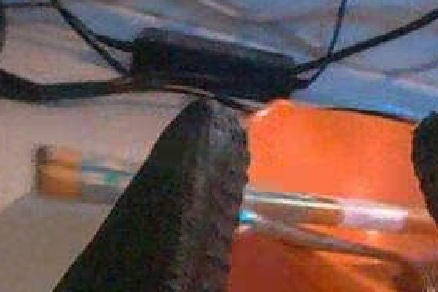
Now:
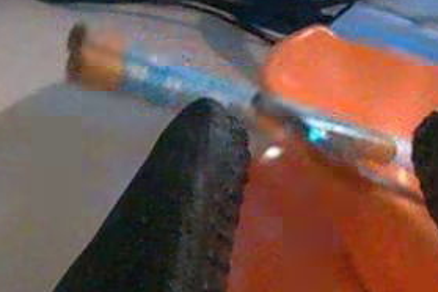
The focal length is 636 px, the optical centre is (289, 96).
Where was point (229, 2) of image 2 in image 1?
[206, 80]
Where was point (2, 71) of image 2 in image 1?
out of view
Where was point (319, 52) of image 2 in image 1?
[282, 123]
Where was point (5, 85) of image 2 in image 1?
out of view
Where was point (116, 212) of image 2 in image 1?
on the gripper
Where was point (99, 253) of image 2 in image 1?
on the gripper
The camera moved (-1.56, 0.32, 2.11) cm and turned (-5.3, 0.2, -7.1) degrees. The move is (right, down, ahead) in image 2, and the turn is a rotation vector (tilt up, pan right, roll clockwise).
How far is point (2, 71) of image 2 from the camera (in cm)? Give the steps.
Same point in image 1: out of view, so can't triangulate
Depth: about 27.5 cm
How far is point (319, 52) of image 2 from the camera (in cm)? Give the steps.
Same point in image 1: (282, 123)
Lens distortion: small
Corrected for the turn = (282, 123) rotated by (5.3, -0.2, 7.1) degrees = (280, 63)
Disparity in x = 280 - 319 = -39 px
Pixels from centre = 280 - 289 = -9 px
Depth = (focal length * move right - pixels from centre * move ahead) / disparity = (636 * (-1.56) - (-9) * 2.11) / (-39) = (-992.16 - (-18.99)) / (-39) = -973.17 / (-39) = 25.0 cm
